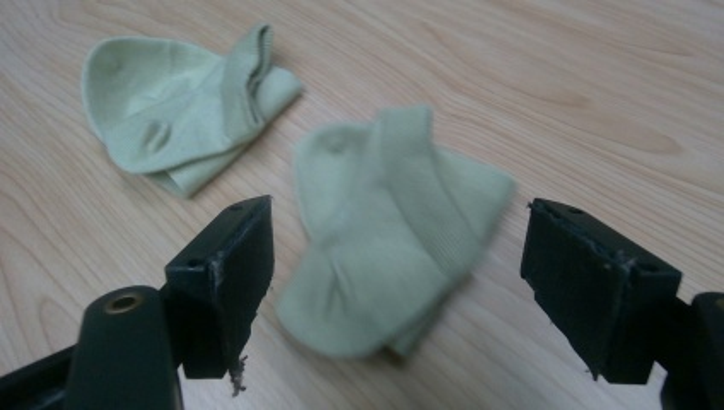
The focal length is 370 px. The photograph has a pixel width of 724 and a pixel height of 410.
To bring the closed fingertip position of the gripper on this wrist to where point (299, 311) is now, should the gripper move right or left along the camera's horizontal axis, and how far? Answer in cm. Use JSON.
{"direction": "left", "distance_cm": 3.1}

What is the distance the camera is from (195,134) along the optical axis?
0.554 ft

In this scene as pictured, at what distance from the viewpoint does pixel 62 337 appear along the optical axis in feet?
0.46

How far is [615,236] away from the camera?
7.5 cm

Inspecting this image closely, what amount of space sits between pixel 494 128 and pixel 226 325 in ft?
0.49

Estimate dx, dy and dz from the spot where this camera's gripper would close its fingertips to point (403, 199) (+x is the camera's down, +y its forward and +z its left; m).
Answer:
(-0.009, 0.027, -0.007)

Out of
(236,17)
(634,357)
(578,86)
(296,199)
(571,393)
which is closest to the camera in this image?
(634,357)

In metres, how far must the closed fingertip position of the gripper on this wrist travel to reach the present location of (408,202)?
0.03

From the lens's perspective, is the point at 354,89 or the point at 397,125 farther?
the point at 354,89

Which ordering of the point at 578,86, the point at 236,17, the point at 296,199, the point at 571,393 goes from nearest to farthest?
1. the point at 571,393
2. the point at 296,199
3. the point at 578,86
4. the point at 236,17

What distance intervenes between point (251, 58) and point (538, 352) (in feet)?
0.57

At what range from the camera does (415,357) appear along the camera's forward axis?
0.13 m

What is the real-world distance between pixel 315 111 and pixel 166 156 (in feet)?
0.24

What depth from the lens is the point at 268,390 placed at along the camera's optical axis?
127 mm

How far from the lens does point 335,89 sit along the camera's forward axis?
194mm

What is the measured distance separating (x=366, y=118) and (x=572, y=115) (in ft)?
0.33

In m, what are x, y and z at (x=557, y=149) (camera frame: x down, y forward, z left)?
(-0.025, 0.168, -0.089)

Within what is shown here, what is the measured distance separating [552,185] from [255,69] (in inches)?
5.76

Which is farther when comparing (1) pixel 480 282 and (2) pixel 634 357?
(1) pixel 480 282

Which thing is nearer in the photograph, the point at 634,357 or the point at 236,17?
the point at 634,357

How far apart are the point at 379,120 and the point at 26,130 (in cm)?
19.0

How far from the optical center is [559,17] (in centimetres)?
21.2

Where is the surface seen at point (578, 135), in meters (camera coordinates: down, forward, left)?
(-0.032, 0.171, -0.100)

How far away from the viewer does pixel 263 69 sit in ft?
0.60

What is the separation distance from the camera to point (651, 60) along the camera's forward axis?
191 millimetres

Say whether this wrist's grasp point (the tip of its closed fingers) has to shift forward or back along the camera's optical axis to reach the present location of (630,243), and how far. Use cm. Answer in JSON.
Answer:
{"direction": "back", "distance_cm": 4.1}

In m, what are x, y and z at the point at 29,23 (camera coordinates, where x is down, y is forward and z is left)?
(-0.119, 0.241, 0.216)
